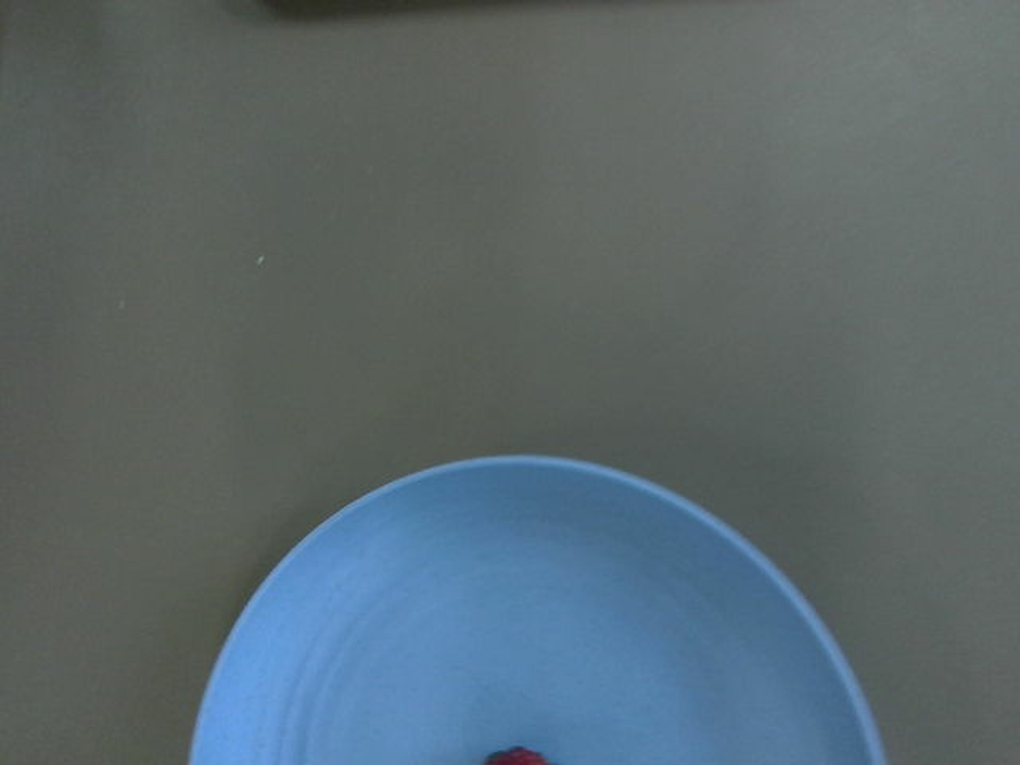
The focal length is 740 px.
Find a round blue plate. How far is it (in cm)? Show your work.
Position in the image: (553, 606)
Endpoints: (244, 611), (812, 611)
Apparent size = 812 − 244 = 568 px
True size ≈ 20.2 cm
Distance = focal length × true size / apparent size = 740 × 20.2 / 568 = 26.3 cm
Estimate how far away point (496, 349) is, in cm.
29.8
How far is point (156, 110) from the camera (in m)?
0.346
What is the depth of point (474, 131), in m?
0.313
